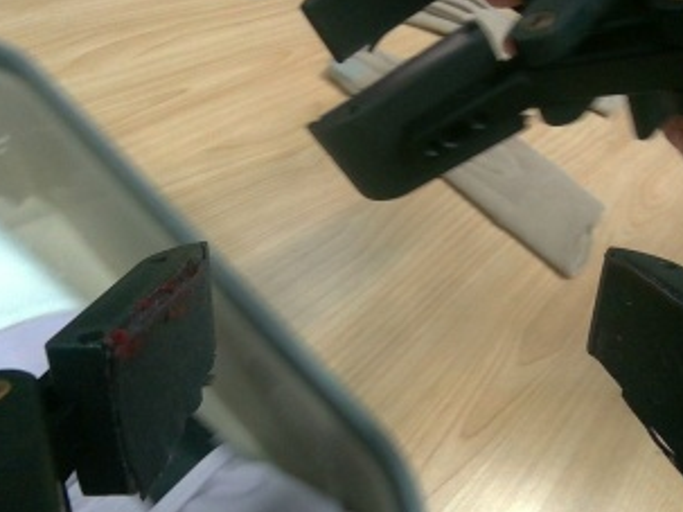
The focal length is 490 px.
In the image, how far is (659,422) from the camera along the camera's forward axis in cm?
7.9

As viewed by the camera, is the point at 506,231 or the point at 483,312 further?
the point at 506,231

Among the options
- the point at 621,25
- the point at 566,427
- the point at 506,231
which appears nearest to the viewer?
the point at 621,25

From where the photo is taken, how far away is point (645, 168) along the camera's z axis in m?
0.41

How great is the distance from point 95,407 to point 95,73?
333 millimetres

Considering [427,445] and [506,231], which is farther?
[506,231]

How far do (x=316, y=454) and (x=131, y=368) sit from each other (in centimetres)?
10.4

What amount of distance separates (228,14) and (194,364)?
1.299 feet

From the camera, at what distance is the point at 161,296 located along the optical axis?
3.15 inches

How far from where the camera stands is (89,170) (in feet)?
0.65

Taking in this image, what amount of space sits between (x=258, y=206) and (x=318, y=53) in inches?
7.08

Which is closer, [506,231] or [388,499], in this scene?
[388,499]

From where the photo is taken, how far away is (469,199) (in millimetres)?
340

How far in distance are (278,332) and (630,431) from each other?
0.22 meters

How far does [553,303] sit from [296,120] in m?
0.21

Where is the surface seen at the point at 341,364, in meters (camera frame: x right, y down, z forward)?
(0.000, 0.055, 0.247)

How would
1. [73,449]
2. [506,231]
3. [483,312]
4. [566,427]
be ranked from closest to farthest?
[73,449] < [566,427] < [483,312] < [506,231]

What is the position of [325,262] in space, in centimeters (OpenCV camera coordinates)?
(-0.9, 0.4, 28.3)

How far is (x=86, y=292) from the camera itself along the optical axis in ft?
0.78

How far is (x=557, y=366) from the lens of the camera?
10.80 inches

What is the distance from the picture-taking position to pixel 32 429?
2.25 inches

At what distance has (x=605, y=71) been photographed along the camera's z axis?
8.7cm

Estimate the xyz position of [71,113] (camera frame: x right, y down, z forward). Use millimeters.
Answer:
(-105, -55, 193)
